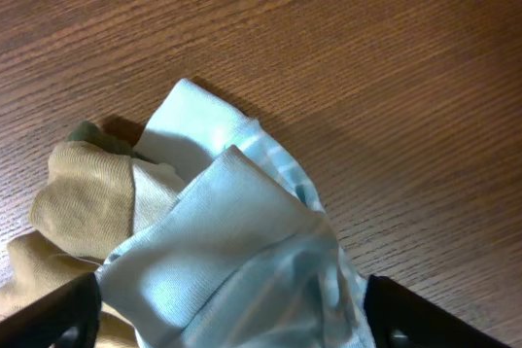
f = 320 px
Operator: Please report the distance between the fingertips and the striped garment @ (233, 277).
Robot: ~0.2in
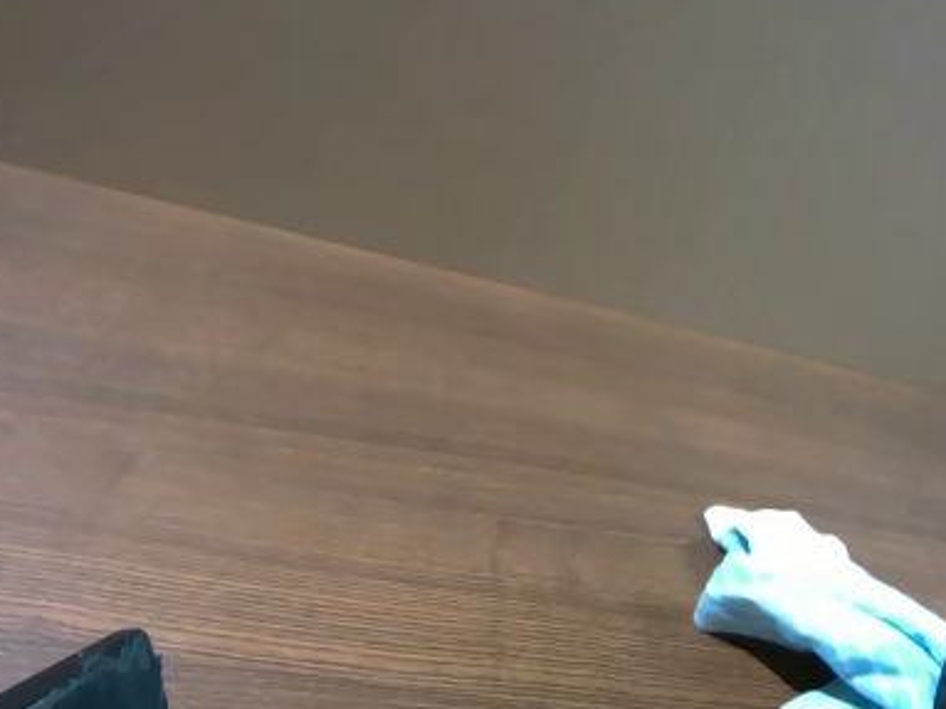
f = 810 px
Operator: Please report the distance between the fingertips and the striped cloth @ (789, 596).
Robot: ~10.9in
